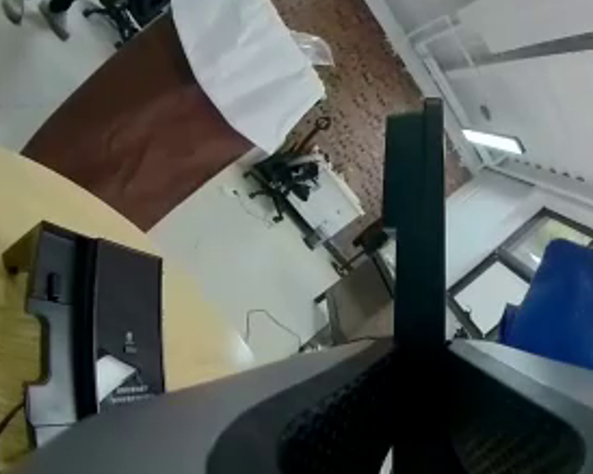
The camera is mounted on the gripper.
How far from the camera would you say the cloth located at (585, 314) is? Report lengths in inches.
Seen from the camera, the cloth located at (585, 314) lies at a depth of 3.3 in.
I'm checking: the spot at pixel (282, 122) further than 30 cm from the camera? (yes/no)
yes
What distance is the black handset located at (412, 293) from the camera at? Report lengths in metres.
The depth of the black handset located at (412, 293) is 0.106 m.
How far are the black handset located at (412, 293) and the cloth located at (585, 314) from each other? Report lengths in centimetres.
As the crow flies, the black handset located at (412, 293) to the cloth located at (585, 314) is 6.4 cm.
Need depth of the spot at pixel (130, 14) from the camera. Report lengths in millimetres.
From the viewpoint of this photo, the spot at pixel (130, 14) is 2658 mm away.
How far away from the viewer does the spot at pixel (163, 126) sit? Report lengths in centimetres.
The estimated depth of the spot at pixel (163, 126) from the camera is 80.2 cm.
